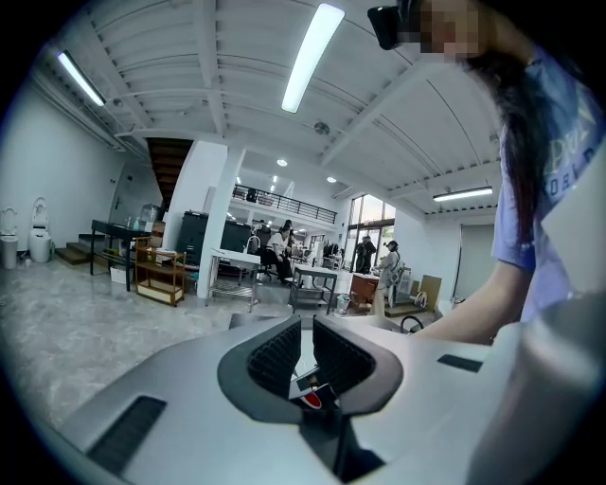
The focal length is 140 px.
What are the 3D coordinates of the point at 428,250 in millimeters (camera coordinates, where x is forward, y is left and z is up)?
(3523, -3671, -207)

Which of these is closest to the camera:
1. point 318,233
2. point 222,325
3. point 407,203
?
point 222,325

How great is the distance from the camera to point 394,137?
1.62 metres

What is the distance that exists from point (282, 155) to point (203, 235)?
2.00 m

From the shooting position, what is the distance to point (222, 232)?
2.20m

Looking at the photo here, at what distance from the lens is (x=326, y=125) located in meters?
1.40

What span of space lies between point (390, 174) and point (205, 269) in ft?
12.56

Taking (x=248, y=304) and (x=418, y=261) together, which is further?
(x=418, y=261)

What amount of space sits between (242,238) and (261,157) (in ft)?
8.64

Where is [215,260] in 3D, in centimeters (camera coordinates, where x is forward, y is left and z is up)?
(202.6, 141.5, -27.2)

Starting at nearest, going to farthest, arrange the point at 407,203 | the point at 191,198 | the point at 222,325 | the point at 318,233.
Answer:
1. the point at 222,325
2. the point at 191,198
3. the point at 407,203
4. the point at 318,233

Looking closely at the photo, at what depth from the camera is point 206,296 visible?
1.81m

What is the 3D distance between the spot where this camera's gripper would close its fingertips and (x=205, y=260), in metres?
2.43

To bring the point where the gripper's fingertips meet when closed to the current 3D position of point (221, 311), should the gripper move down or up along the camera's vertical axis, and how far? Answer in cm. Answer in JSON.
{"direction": "down", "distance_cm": 91.0}

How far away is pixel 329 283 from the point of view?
284.5cm

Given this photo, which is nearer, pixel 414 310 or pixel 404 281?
pixel 414 310

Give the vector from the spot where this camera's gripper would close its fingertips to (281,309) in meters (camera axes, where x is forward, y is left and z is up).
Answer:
(2.295, 0.435, -1.119)

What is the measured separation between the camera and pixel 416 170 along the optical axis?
2111 millimetres

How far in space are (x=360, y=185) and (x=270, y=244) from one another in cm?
231.4

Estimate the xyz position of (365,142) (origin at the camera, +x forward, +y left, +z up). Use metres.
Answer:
(1.908, -0.958, 1.612)

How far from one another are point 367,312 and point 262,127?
4.03 m

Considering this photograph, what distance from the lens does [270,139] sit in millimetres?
2212

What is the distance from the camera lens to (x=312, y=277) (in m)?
2.41

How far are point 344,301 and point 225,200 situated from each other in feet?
9.10

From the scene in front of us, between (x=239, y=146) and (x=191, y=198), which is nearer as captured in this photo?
(x=239, y=146)

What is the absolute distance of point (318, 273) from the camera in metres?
2.32

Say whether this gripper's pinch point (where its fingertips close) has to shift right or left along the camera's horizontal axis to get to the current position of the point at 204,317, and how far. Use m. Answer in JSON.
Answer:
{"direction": "left", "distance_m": 1.274}
